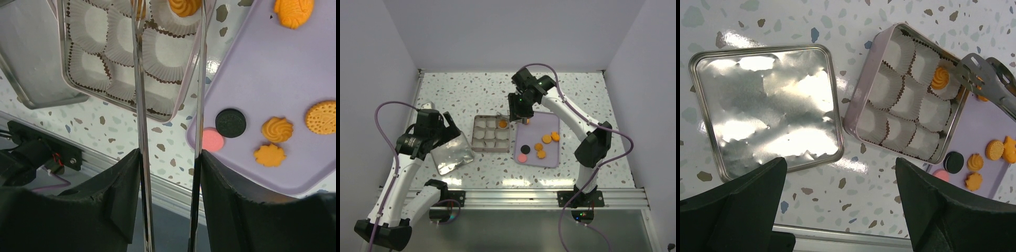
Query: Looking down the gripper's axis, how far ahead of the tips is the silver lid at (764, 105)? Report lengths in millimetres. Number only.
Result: 141
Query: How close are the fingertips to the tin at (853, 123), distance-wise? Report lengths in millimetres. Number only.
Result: 161
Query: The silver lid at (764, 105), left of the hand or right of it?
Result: left
